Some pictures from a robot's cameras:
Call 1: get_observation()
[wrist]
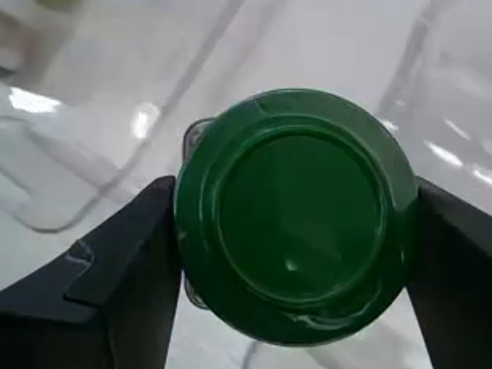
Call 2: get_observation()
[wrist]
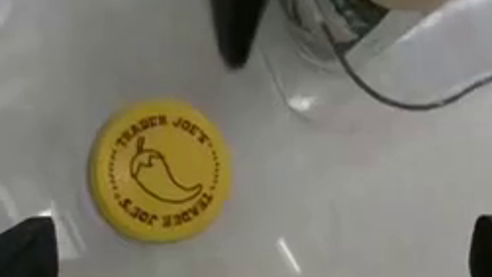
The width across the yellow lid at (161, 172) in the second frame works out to 4.8 cm.
